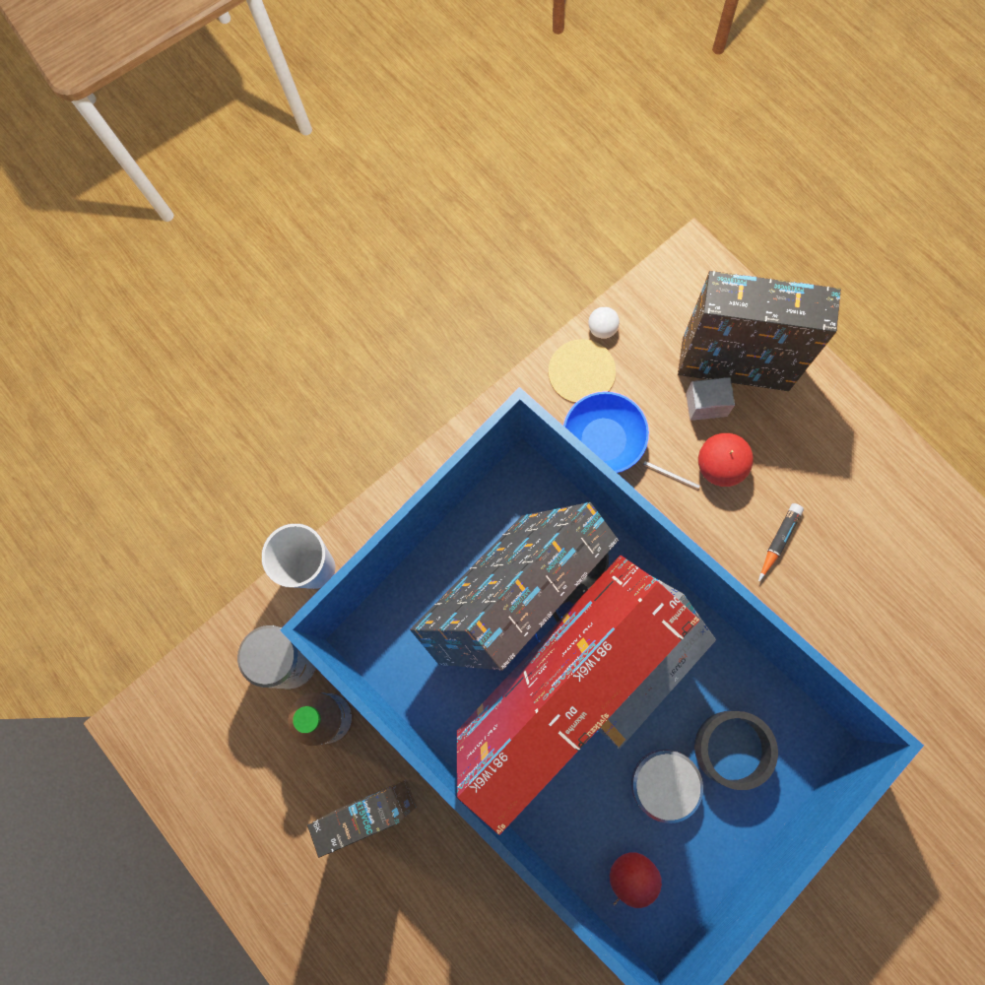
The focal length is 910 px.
Tell me the distance from the viewpoint to the box near (x=361, y=819).

It's 98.6 centimeters away.

Camera-to-spot at pixel (x=720, y=913) range?

It's 107.5 centimeters away.

Please compare the spot at pixel (x=424, y=120) and the ball near (x=604, y=322) and say which is nearer to the camera.

the ball near (x=604, y=322)

